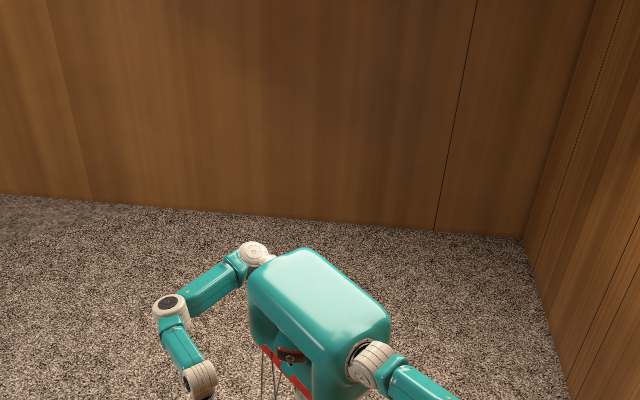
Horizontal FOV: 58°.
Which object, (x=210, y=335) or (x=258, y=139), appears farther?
(x=258, y=139)

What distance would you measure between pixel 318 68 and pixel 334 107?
26.4 centimetres

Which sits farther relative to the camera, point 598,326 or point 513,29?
point 513,29

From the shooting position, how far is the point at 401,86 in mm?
3405

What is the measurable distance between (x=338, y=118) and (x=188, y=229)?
126.7 centimetres

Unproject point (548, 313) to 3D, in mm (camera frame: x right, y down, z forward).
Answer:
(1313, 652, 3341)

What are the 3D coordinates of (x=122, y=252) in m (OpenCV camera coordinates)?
(-1.256, 0.334, 3.699)

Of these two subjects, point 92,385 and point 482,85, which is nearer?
point 92,385

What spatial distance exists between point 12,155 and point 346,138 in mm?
2284

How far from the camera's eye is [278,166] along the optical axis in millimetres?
3808

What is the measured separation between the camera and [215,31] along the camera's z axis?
3.319 m

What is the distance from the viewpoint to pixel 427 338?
321.1 centimetres

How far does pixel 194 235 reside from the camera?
386.3 cm

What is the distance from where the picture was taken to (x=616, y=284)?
2.532 metres

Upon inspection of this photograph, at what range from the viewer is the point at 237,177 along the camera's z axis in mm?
3889

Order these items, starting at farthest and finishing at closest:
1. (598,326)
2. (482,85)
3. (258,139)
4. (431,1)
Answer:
1. (258,139)
2. (482,85)
3. (431,1)
4. (598,326)

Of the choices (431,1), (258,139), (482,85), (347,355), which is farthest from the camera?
(258,139)

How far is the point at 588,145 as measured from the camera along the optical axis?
2.968 m

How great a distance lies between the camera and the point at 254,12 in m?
3.234

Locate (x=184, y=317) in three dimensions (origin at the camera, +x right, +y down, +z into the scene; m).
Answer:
(-0.379, 0.329, 1.627)

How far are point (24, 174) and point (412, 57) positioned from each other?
9.052 feet

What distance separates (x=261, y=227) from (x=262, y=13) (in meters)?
1.425

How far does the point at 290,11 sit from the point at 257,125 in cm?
75.5
